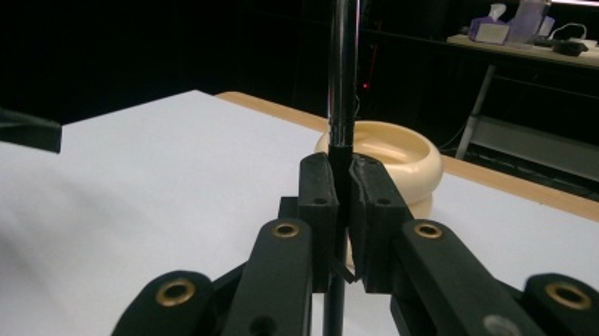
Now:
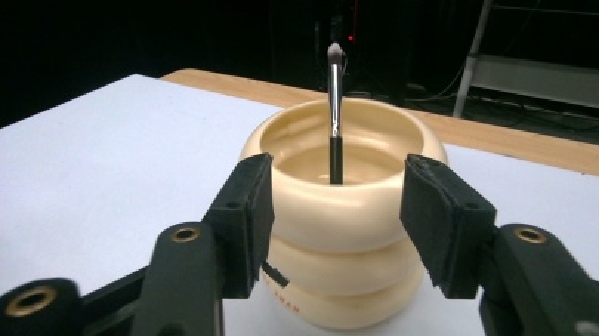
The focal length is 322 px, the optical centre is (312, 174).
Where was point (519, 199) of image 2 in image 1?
[493, 213]
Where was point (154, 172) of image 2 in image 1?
[222, 163]
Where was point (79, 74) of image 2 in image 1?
[124, 84]
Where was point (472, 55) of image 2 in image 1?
[474, 115]
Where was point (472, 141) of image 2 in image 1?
[464, 175]
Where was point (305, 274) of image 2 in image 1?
hidden
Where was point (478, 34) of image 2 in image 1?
[480, 98]
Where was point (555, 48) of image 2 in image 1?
[547, 119]
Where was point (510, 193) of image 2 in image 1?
[487, 209]
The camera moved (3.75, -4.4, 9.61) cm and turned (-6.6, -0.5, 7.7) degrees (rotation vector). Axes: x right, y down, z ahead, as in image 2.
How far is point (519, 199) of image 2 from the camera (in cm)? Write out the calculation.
Same point in image 1: (493, 213)
Lens distortion: small
Corrected for the turn = (493, 213) rotated by (6.6, 0.5, -7.7) degrees = (497, 151)
Shift in y = 151 - 199 = -48 px
Pixels from centre = 151 - 174 = -23 px
Depth = (focal length × move down - pixels from centre × move ahead) / shift = (322 × (-4.4) - (-23) × 9.61) / (-48) = (-1416.8 - (-221.03)) / (-48) = -1195.77 / (-48) = 24.9 cm
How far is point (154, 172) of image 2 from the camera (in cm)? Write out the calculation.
Same point in image 1: (222, 163)
Lens distortion: small
Corrected for the turn = (222, 163) rotated by (6.6, 0.5, -7.7) degrees = (221, 138)
Shift in x = 221 - 154 = 67 px
Pixels from centre = 221 - 312 = -91 px
Depth = (focal length × move right - pixels from centre × move ahead) / shift = (322 × 3.75 - (-91) × 9.61) / 67 = (1207.5 - (-874.51)) / 67 = 2082.01 / 67 = 31.1 cm
